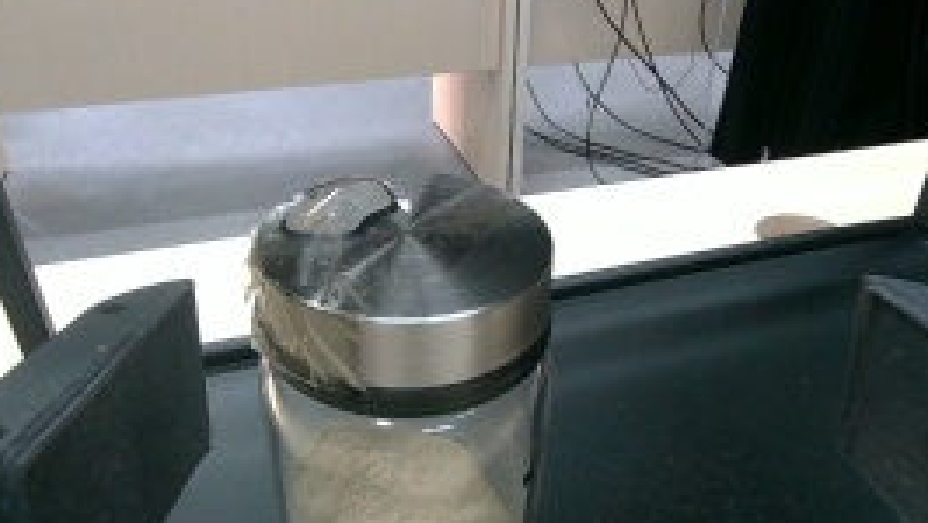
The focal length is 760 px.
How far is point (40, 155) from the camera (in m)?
1.98
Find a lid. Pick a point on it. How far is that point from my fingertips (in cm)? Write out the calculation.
Where the fingertips would meet: at (532, 302), depth ≈ 11.2 cm
Lid: at (399, 280), depth ≈ 12.5 cm
Ahead = object depth - fingertip depth = 12.5 - 11.2 = 1.3 cm
Right of the fingertips ≈ -2.1 cm
Down from the fingertips ≈ -0.3 cm
Distance = sqrt(ahead^2 + right^2 + down^2) = sqrt(1.3^2 + (-2.1)^2 + (-0.3)^2) = 2.5 cm
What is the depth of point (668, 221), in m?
0.39
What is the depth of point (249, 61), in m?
1.44
